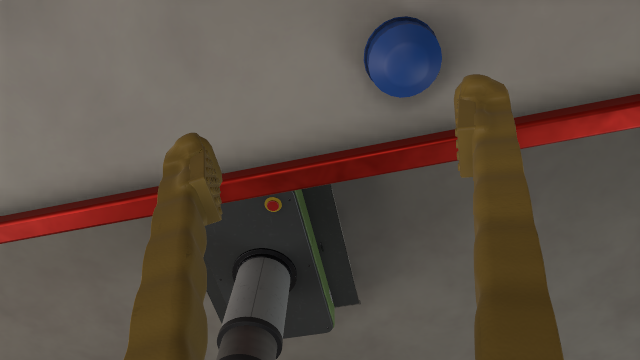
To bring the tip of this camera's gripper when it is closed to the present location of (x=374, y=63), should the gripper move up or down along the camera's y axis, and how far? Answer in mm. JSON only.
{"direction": "up", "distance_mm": 91}

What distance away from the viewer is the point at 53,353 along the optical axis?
1.853 meters

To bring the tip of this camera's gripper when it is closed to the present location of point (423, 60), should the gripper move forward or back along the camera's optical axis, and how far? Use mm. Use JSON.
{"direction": "forward", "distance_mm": 216}

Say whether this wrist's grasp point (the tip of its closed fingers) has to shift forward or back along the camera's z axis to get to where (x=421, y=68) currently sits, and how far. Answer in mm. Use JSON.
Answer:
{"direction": "forward", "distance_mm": 220}

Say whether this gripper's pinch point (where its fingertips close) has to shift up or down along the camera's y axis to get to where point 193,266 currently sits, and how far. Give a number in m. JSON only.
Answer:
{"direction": "down", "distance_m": 0.041}

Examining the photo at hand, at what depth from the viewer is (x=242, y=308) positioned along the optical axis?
105.4cm

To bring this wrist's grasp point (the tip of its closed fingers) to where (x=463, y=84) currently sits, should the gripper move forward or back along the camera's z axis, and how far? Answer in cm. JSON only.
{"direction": "back", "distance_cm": 2.1}

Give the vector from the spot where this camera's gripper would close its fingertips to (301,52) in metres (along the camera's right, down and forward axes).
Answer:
(-0.023, -0.110, 0.255)

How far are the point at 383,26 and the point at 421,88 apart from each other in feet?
0.230

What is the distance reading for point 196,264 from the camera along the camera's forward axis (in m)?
0.109

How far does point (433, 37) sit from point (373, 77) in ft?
0.214

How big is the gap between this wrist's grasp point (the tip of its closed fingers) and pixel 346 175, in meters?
0.295

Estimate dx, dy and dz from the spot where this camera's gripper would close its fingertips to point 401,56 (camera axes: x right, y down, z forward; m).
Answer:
(0.070, -0.094, 0.215)

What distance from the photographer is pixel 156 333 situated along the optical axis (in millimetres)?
84

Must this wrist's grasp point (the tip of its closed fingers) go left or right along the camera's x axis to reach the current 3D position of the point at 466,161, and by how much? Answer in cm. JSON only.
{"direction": "right", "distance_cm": 4.2}

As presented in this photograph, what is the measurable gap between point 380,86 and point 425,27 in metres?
0.069

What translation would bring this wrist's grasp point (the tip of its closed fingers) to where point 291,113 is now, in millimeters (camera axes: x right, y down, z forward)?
(-36, -53, 287)

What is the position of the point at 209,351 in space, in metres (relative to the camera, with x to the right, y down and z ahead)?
(-0.478, 0.741, 1.820)

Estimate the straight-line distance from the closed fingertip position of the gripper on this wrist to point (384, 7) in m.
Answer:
0.280

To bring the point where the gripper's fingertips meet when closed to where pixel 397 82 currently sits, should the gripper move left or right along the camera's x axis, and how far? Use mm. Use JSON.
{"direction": "right", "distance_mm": 69}
